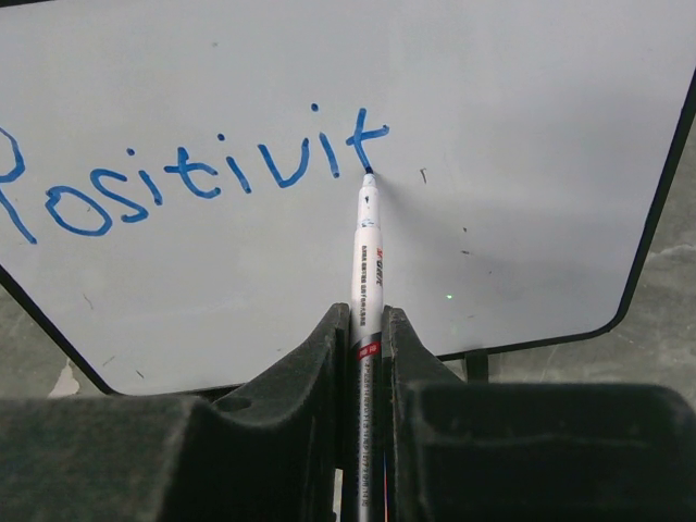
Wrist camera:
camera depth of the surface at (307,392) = 8.3 cm
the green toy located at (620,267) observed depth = not in the image
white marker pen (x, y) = (367,250)
